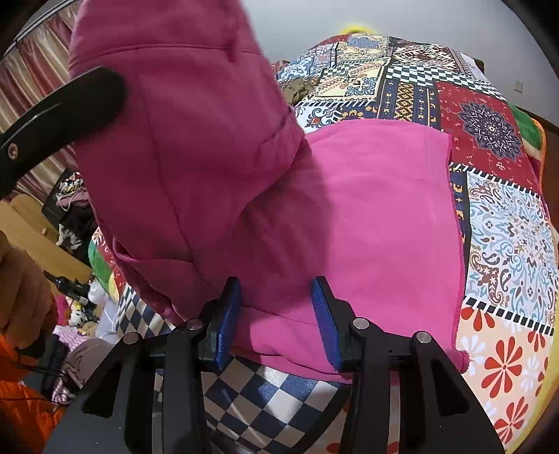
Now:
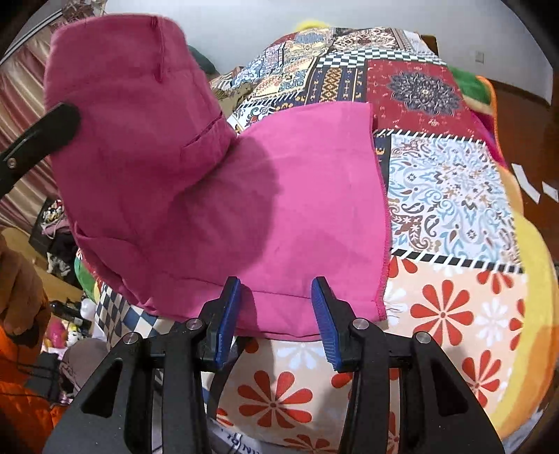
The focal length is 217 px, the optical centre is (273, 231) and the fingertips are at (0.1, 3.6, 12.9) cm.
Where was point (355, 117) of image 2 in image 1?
[435, 146]
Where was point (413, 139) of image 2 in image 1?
[485, 180]
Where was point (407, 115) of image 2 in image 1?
[478, 152]
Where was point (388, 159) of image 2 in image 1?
[467, 199]
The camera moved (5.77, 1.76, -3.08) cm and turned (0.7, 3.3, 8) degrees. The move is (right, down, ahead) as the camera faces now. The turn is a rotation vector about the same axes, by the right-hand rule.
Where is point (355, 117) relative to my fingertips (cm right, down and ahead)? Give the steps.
Match in image 1: (435, 146)
Lens distortion: too large to triangulate
Depth ~ 19.9 cm
Right of the camera ~ 8.9 cm
Down from the camera ~ -12.3 cm
From the fingertips = (right, down, depth) - fingertips = (8.9, -12.3, 19.9) - (0.1, 3.6, 12.9) = (8.8, -15.9, 7.0) cm
Would the fingertips close on that exact spot? no
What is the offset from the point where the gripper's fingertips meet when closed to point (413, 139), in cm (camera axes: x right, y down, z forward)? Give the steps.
Match in image 1: (485, 180)
Lens distortion: too large to triangulate
Depth ~ 18.4 cm
Right of the camera ~ 15.3 cm
Down from the camera ~ -10.1 cm
From the fingertips = (right, down, depth) - fingertips = (15.3, -10.1, 18.4) - (0.1, 3.6, 12.9) = (15.2, -13.7, 5.5) cm
Would the fingertips close on that exact spot? no
